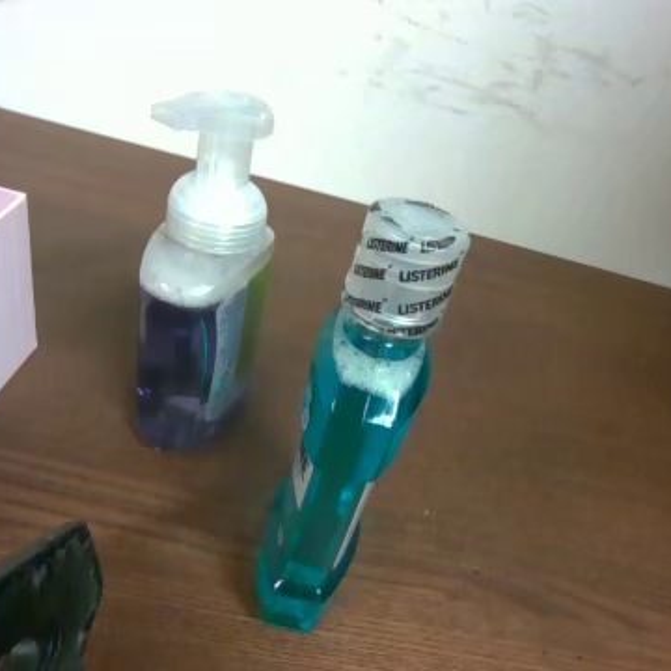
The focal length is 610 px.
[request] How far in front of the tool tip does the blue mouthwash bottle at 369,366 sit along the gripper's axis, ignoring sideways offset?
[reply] 9.2 centimeters
